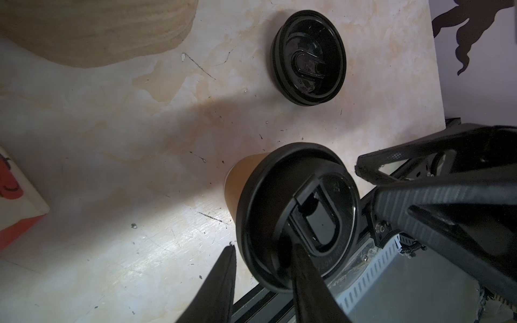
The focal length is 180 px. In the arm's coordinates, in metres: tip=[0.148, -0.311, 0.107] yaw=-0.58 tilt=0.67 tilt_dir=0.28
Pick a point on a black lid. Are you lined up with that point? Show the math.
Black lid: pixel (307, 58)
Spot straight below the gripper: (260, 257)
Offset right in the image ≈ 0.100 m
Offset up in the image ≈ 0.158 m
Image right, in the arm's axes = (cos(yaw), sin(yaw)) = (cos(-0.58), sin(-0.58)) = (0.836, -0.548)
Image up, in the arm's axes = (-sin(yaw), cos(yaw)) = (0.548, 0.836)
Move = offset right × image right + offset up × image up = 0.100 × (0.836, -0.548) + 0.158 × (0.548, 0.836) = (0.170, 0.077) m
Goal = tip + move = (0.148, -0.311) + (0.170, 0.077) = (0.318, -0.234) m
Distance to move = √(0.170² + 0.077²) = 0.187 m
Lined up (within 0.02 m)? 0.187 ≥ 0.02, so no
